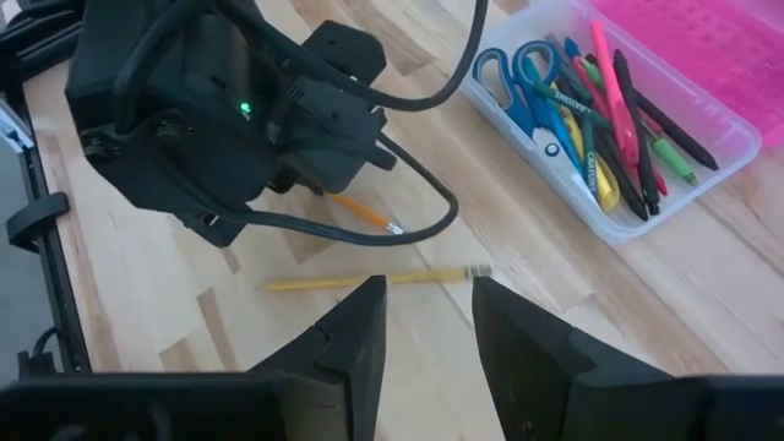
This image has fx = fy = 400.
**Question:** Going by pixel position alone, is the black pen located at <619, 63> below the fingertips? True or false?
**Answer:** false

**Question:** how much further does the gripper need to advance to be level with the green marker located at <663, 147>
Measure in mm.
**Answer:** 218 millimetres

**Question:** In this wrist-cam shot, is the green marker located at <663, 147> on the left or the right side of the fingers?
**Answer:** right

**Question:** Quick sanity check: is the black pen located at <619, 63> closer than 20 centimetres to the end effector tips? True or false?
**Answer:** false

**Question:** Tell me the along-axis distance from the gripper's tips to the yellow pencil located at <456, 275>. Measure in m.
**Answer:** 0.182 metres

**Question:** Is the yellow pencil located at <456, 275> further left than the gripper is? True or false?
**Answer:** false

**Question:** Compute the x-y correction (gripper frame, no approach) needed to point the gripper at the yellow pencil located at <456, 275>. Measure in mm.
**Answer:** right 40 millimetres, then down 92 millimetres

